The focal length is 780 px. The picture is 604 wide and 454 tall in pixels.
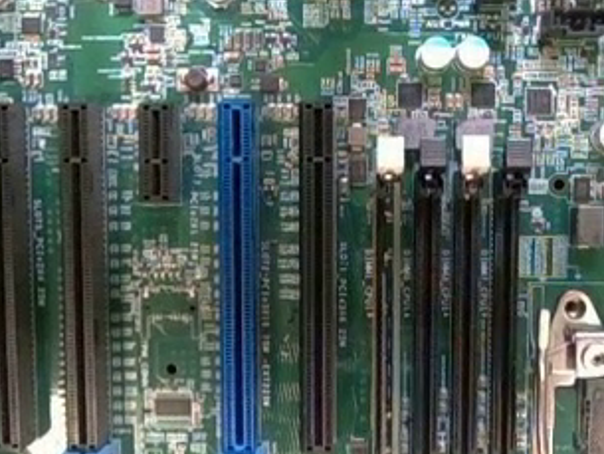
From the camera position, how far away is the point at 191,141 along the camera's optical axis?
0.677 ft

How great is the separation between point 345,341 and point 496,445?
48 mm

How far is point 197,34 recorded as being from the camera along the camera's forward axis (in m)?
0.206

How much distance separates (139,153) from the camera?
20.3 cm

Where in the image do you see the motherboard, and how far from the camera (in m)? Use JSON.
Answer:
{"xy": [177, 328], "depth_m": 0.207}

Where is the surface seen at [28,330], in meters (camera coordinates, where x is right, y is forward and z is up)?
(-0.072, 0.206, -0.027)

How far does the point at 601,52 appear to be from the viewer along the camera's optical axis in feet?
0.658

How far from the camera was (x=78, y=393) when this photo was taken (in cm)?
20.1

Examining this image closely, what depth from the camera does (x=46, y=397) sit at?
8.20 inches

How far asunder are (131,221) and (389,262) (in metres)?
0.068

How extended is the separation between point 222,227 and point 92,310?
0.128 ft

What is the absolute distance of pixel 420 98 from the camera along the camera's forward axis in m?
0.203

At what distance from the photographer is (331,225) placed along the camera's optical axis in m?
0.200

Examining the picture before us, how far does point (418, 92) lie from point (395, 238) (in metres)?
0.038

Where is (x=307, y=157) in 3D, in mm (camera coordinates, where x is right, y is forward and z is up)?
(2, 201, 17)
